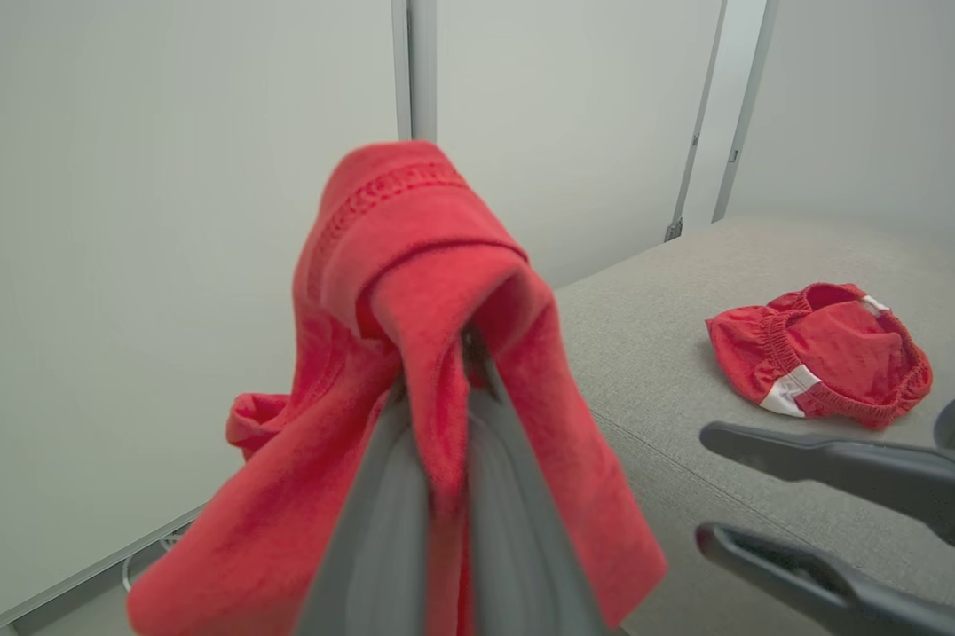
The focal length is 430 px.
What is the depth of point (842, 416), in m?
0.390
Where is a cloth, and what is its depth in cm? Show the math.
Pixel: (818, 353)
Opposite edges: (737, 390), (910, 336)
Size in the image = √((910 − 737)² + (390 − 336)²) = 181 px
True size ≈ 16.6 cm
Distance from the camera = focal length × true size / size in the image = 430 × 16.6 / 181 = 39.4 cm
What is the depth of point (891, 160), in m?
0.946
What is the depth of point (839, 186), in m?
1.047
